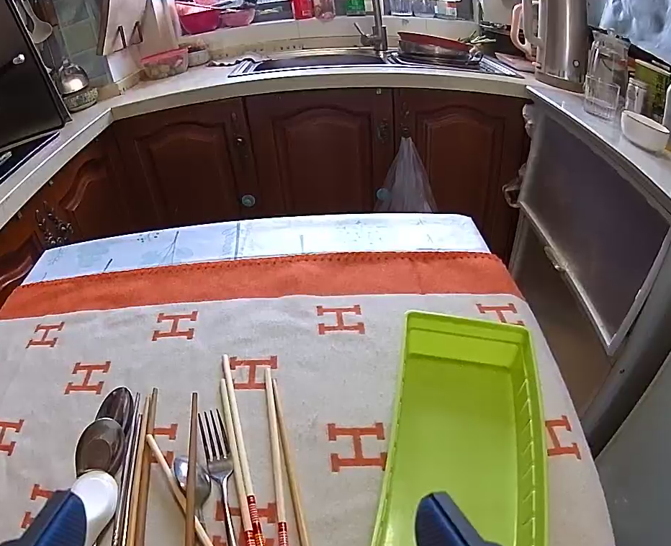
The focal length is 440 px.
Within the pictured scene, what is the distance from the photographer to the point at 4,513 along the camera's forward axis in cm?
25.6

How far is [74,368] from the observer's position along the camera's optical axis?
0.398m

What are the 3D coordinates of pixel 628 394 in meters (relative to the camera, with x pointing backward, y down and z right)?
(-0.709, 0.191, 0.591)

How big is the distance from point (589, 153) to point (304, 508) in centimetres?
87.4

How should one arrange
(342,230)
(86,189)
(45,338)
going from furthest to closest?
(86,189)
(342,230)
(45,338)

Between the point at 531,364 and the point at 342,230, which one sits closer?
the point at 531,364

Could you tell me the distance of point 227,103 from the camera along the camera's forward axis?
1.031 m

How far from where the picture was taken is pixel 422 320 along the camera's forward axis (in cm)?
38.5

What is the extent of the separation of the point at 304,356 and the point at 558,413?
0.803 feet

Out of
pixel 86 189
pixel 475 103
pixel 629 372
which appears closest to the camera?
pixel 629 372

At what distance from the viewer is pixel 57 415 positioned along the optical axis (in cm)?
34.7

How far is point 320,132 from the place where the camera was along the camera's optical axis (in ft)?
3.598

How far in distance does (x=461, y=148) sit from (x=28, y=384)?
1.101 m

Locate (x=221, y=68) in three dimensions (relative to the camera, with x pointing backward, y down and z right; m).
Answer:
(-1.239, -0.655, -0.315)

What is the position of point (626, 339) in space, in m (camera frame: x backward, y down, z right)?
(-0.674, 0.082, 0.537)

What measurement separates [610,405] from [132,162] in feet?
4.201

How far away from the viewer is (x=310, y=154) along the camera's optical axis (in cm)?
112.8

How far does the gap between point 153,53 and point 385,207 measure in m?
0.931

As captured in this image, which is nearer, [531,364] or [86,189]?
[531,364]

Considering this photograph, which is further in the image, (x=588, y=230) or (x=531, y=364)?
(x=588, y=230)

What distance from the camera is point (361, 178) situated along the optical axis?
1.175m

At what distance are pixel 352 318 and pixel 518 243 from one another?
37.45 inches

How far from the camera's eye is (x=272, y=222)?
0.619 m
